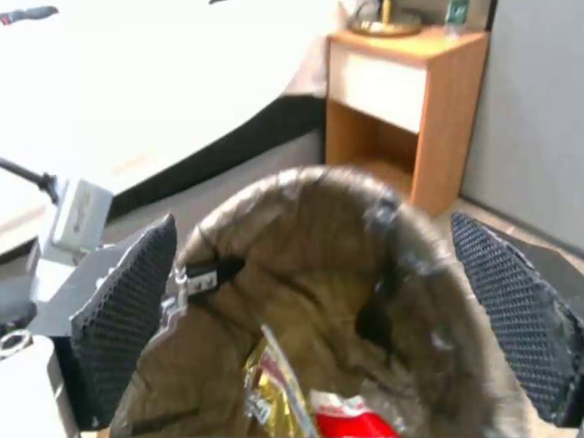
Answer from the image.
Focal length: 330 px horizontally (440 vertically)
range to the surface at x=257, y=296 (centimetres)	30.9
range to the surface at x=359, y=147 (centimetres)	130.0
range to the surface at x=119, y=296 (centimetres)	8.4
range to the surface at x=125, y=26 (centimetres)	75.1
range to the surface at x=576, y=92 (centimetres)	85.1
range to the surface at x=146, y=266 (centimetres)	9.8
